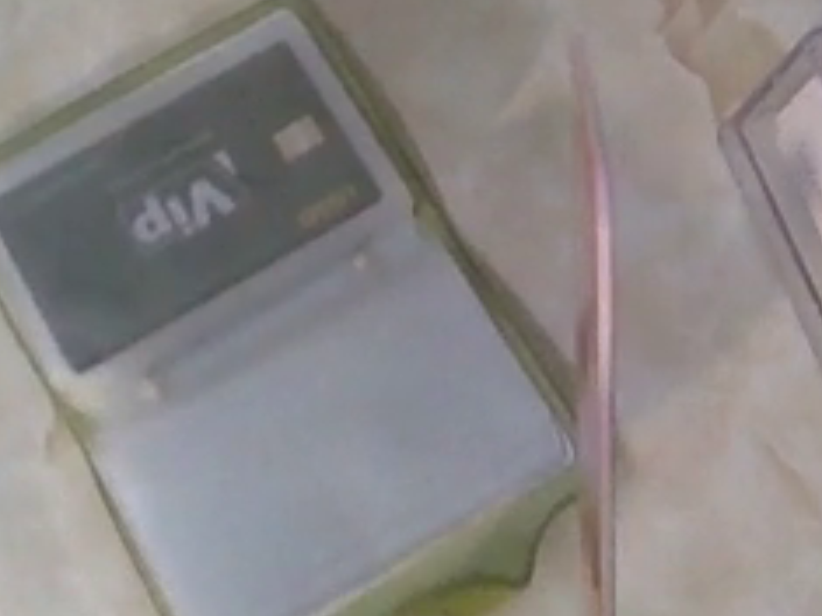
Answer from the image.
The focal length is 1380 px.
### What's your best estimate of how long the dark grey credit card seen at x=239, y=173 is?
[a] 0.03 m [b] 0.02 m [c] 0.08 m [d] 0.05 m
c

### What depth does the camera see the dark grey credit card seen at x=239, y=173 at?
[a] 1.12 m [b] 0.50 m [c] 0.75 m [d] 0.34 m
d

